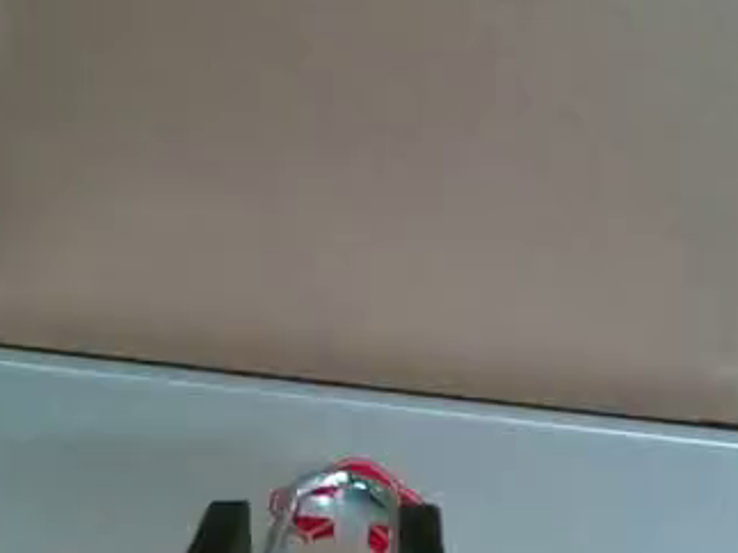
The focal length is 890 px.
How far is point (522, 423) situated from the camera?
226 millimetres

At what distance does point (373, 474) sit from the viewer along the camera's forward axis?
0.194 meters

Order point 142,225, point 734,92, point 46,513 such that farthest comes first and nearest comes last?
point 142,225
point 734,92
point 46,513

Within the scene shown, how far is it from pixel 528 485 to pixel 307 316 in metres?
0.071

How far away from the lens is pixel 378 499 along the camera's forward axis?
0.187 m

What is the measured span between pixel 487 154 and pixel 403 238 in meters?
0.030

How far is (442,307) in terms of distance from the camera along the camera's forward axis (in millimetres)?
229

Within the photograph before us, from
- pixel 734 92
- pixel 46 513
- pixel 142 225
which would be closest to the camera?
pixel 46 513

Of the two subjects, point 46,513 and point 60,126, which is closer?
point 46,513

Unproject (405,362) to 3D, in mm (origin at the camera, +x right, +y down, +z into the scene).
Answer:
(10, 23, 236)

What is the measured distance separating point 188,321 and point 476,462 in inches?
3.30

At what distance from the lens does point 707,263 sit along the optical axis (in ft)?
0.719

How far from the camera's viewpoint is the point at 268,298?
0.230 metres

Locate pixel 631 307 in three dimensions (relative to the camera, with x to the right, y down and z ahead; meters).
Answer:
(0.067, 0.008, 0.226)

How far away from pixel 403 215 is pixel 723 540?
103mm

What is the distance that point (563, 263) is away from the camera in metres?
0.222

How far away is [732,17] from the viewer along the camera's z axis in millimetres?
195

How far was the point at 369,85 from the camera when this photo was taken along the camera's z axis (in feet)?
0.676

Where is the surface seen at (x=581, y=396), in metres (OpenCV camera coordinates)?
(0.057, 0.032, 0.237)

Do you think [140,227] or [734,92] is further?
[140,227]

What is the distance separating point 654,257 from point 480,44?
0.225 feet

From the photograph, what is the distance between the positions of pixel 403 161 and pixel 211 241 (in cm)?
5.3

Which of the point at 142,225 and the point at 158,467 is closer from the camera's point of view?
the point at 158,467
